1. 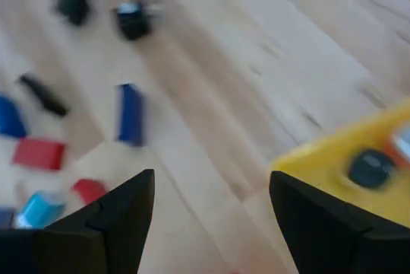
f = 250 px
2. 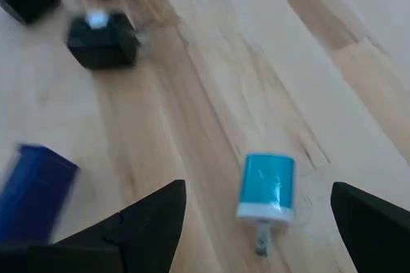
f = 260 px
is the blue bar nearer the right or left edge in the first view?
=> Left.
